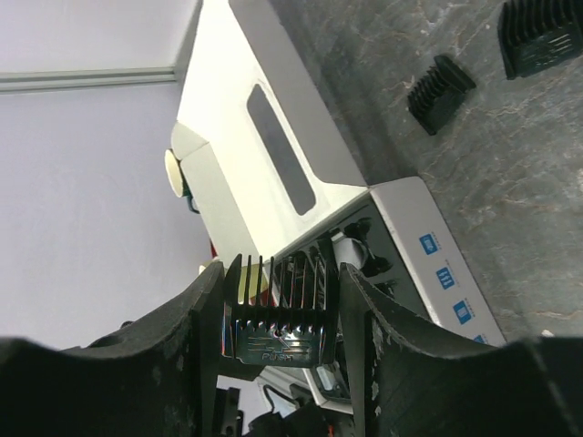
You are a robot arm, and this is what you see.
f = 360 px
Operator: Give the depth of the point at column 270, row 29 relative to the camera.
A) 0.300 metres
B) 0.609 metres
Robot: A
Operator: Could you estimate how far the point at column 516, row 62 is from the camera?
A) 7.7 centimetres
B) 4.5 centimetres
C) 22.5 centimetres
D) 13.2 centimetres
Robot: C
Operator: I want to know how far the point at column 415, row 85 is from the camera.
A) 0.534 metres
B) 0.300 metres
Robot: B
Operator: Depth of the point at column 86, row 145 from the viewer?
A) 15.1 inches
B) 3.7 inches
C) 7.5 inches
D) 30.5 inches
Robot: D
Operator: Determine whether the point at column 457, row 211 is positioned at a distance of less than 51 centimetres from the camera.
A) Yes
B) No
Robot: A
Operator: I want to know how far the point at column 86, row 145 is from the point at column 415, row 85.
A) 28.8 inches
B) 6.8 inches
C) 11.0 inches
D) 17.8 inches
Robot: A
